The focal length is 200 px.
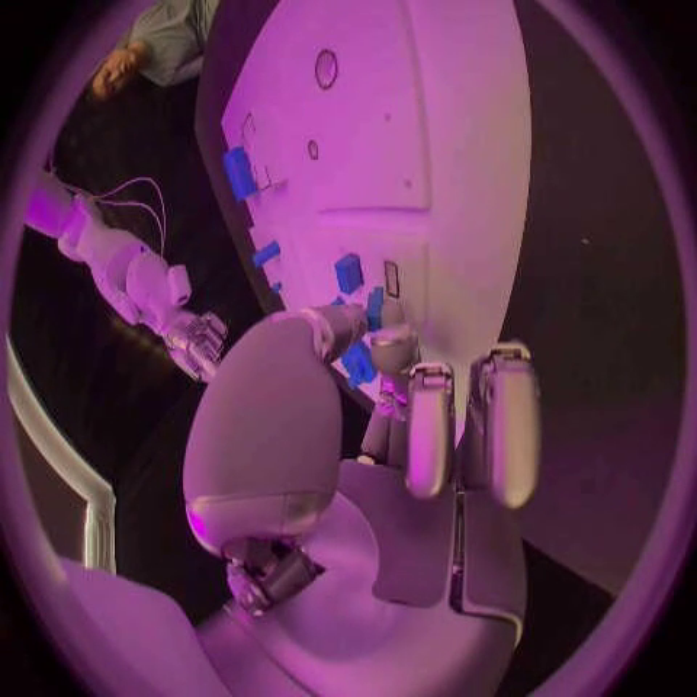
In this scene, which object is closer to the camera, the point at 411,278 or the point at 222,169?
the point at 411,278

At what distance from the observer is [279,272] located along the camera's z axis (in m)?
0.29

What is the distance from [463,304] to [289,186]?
7.34 inches

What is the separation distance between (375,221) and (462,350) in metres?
0.10

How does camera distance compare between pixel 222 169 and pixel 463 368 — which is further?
pixel 222 169

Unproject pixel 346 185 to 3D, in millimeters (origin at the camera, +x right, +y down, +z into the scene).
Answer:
(-4, -93, 121)

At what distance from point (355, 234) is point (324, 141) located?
0.204ft

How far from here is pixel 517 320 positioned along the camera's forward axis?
0.09 metres

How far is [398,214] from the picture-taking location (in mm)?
112

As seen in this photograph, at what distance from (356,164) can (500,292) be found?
10.8 cm

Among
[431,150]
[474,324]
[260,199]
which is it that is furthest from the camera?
[260,199]

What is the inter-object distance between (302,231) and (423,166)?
0.483 ft

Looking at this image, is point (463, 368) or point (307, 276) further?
point (307, 276)

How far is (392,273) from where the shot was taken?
0.443 ft

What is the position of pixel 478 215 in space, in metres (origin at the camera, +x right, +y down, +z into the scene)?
(0.065, -0.056, 0.080)

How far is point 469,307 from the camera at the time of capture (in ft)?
0.36

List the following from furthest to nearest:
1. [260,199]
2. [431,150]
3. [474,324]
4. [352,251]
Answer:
1. [260,199]
2. [352,251]
3. [474,324]
4. [431,150]

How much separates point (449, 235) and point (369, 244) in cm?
6.0

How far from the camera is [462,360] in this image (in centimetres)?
13.4

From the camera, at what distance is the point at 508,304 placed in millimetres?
90

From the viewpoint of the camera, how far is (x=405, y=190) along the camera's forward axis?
95 mm

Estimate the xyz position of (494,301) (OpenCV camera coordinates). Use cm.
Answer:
(8.3, -2.3, 9.5)

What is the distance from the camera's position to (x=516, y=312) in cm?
8.8
